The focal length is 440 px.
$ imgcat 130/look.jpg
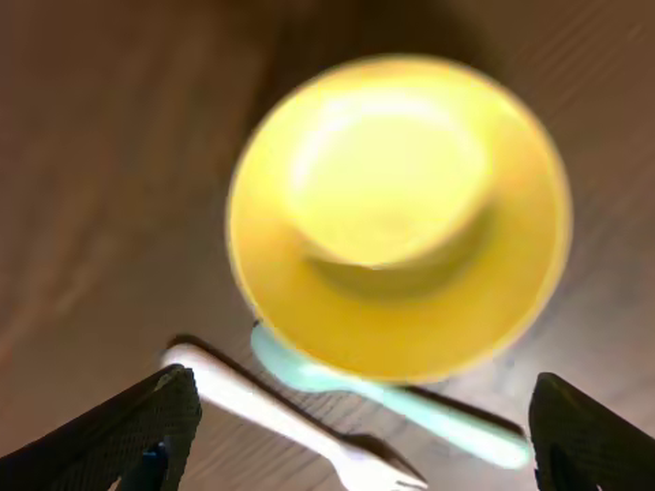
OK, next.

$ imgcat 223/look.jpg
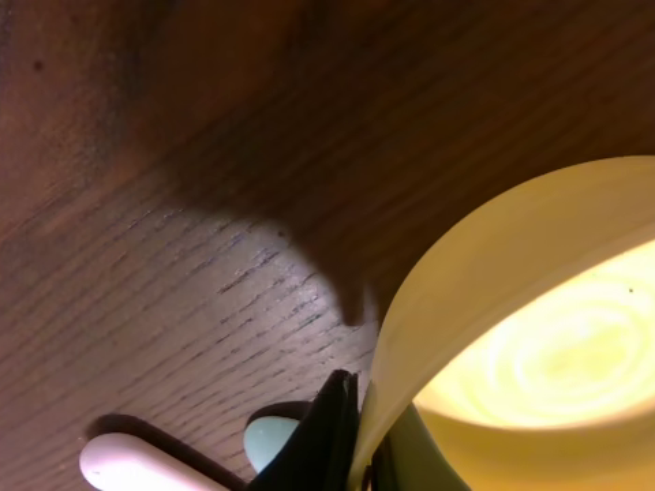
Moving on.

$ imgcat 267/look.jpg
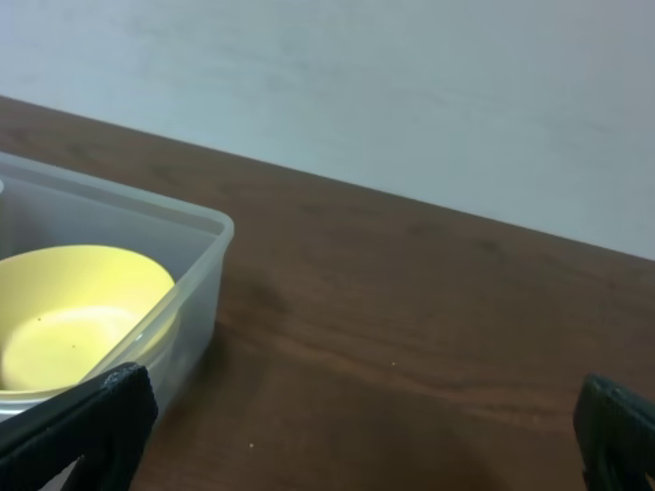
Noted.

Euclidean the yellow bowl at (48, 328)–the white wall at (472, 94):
18.7 inches
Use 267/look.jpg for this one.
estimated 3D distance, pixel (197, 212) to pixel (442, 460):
8.8 inches
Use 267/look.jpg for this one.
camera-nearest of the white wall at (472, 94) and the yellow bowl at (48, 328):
the yellow bowl
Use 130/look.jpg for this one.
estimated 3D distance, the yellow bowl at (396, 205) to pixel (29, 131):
6.3 inches
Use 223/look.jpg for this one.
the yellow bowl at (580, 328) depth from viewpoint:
3.9 inches
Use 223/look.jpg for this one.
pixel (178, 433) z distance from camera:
5.1 inches
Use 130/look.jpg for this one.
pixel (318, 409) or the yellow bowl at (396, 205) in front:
the yellow bowl at (396, 205)
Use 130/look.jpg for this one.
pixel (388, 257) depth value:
7.8 inches
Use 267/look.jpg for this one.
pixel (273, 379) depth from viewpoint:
12.2 inches
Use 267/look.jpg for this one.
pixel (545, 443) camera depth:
11.6 inches
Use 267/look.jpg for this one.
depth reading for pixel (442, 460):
10.8 inches
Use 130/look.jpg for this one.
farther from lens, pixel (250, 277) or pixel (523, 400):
pixel (523, 400)
